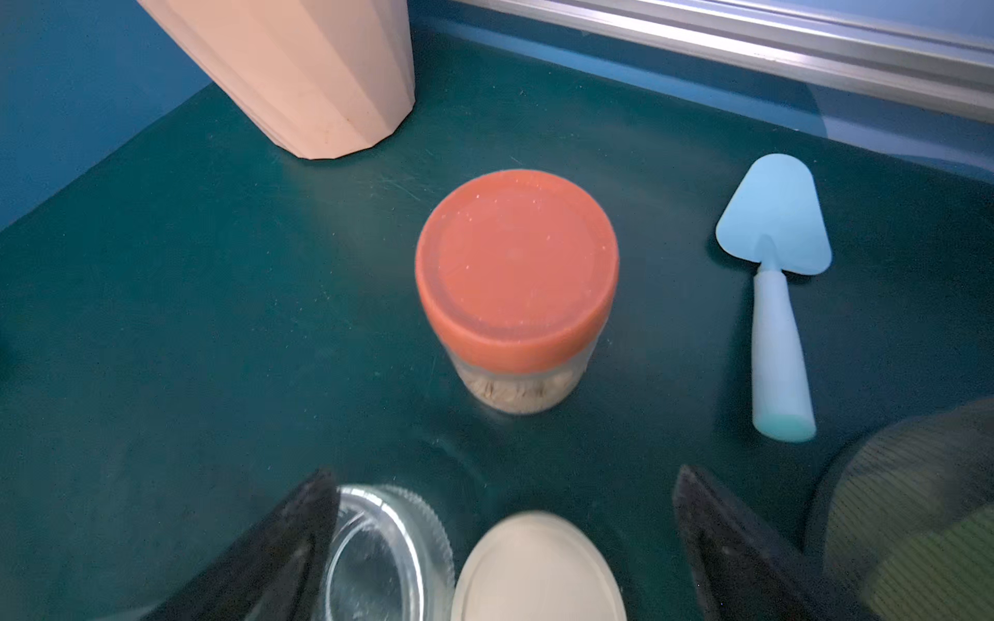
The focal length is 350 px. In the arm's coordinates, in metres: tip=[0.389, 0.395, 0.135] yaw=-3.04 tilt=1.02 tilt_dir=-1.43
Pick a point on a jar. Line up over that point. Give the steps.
Jar: at (515, 262)
Spot straight below the gripper: (512, 507)
Gap right in the picture ≈ 0.006 m
Gap up in the picture ≈ 0.072 m
Picture right, in the arm's axes = (cos(yaw), sin(yaw)) = (cos(-3.04), sin(-3.04)) = (-0.995, -0.101)
Picture up, in the arm's axes = (-sin(yaw), cos(yaw)) = (0.101, -0.995)
Move = gap right * picture right + gap up * picture up = 0.006 * (-0.995, -0.101) + 0.072 * (0.101, -0.995) = (0.001, -0.072) m
Goal = tip + move = (0.389, 0.395) + (0.001, -0.072) = (0.390, 0.323) m
Length of the move = sqrt(0.001^2 + (-0.072)^2) = 0.072 m
Already lined up (within 0.02 m)? 0.072 >= 0.02, so no
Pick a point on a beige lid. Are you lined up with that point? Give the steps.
Beige lid: at (536, 572)
Spot straight below the gripper: (512, 507)
Gap right in the picture ≈ 0.011 m
Gap up in the picture ≈ -0.025 m
Picture right, in the arm's axes = (cos(yaw), sin(yaw)) = (cos(-3.04), sin(-3.04)) = (-0.995, -0.101)
Picture up, in the arm's axes = (-sin(yaw), cos(yaw)) = (0.101, -0.995)
Move = gap right * picture right + gap up * picture up = 0.011 * (-0.995, -0.101) + (-0.025) * (0.101, -0.995) = (-0.013, 0.024) m
Goal = tip + move = (0.389, 0.395) + (-0.013, 0.024) = (0.376, 0.419) m
Length of the move = sqrt((-0.013)^2 + 0.024^2) = 0.027 m
Lined up (within 0.02 m)? 0.027 >= 0.02, so no
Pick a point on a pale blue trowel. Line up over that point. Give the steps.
Pale blue trowel: at (771, 225)
Spot straight below the gripper: (512, 507)
Gap right in the picture ≈ 0.196 m
Gap up in the picture ≈ 0.170 m
Picture right, in the arm's axes = (cos(yaw), sin(yaw)) = (cos(-3.04), sin(-3.04)) = (-0.995, -0.101)
Picture up, in the arm's axes = (-sin(yaw), cos(yaw)) = (0.101, -0.995)
Move = gap right * picture right + gap up * picture up = 0.196 * (-0.995, -0.101) + 0.170 * (0.101, -0.995) = (-0.178, -0.189) m
Goal = tip + move = (0.389, 0.395) + (-0.178, -0.189) = (0.211, 0.206) m
Length of the move = sqrt((-0.178)^2 + (-0.189)^2) = 0.260 m
Already lined up (within 0.02 m)? 0.260 >= 0.02, so no
